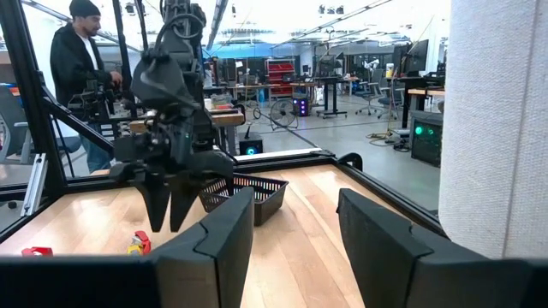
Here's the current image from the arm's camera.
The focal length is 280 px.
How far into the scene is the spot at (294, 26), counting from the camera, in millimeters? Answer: About 4726 millimeters
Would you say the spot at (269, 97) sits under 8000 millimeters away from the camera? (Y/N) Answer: Y
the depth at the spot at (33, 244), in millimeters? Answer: About 476 millimeters
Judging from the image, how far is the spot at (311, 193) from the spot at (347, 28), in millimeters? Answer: About 4963 millimeters
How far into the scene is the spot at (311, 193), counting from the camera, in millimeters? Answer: About 626 millimeters
